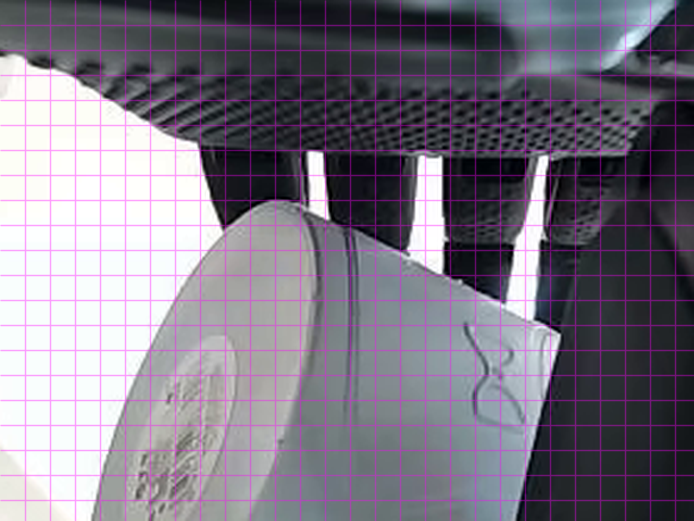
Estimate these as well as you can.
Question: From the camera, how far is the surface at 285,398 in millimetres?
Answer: Approx. 83 millimetres

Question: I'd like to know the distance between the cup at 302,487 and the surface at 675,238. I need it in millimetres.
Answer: Approx. 50 millimetres

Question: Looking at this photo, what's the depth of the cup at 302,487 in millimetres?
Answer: Approx. 80 millimetres

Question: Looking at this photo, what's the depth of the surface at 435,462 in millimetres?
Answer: Approx. 87 millimetres

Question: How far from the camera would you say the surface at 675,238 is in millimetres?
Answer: Approx. 48 millimetres

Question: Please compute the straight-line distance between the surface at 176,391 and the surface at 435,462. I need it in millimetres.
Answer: Approx. 44 millimetres

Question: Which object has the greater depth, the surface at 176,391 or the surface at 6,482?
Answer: The surface at 6,482

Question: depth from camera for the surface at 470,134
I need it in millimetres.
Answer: Approx. 83 millimetres

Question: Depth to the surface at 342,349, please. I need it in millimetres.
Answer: Approx. 86 millimetres

